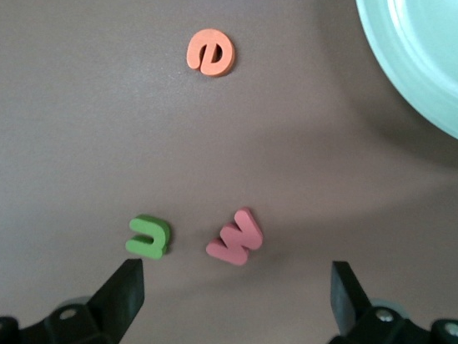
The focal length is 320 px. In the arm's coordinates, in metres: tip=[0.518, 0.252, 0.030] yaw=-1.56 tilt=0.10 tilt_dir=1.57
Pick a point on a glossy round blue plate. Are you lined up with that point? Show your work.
Glossy round blue plate: pixel (444, 12)
Going straight down, the gripper lands at: (248, 243)
Gap right in the image ≈ 0.104 m
Gap up in the image ≈ 0.130 m
Image right, in the arm's axes = (cos(yaw), sin(yaw)) = (cos(-1.56), sin(-1.56)) = (0.011, -1.000)
Image up, in the arm's axes = (-sin(yaw), cos(yaw)) = (1.000, 0.011)
Move = gap right × image right + gap up × image up = 0.104 × (0.011, -1.000) + 0.130 × (1.000, 0.011) = (0.131, -0.103) m
Goal = tip + move = (0.518, 0.252) + (0.131, -0.103) = (0.649, 0.149) m
Length of the move = √(0.131² + (-0.103)²) = 0.167 m
Lined up (within 0.02 m)? 0.167 ≥ 0.02, so no
